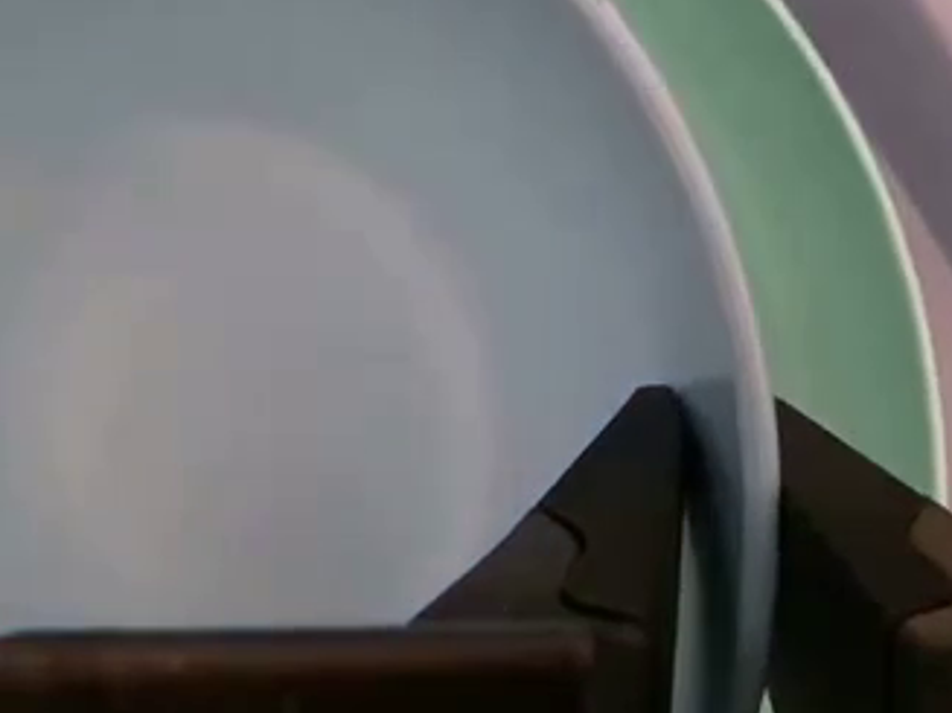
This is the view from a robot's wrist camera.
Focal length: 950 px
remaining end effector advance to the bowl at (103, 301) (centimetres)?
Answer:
I'd say 2.4 cm.
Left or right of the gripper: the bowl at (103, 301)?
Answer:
It's left for the bowl at (103, 301).
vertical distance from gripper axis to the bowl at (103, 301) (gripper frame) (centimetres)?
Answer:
Offset is 0.4 cm up.
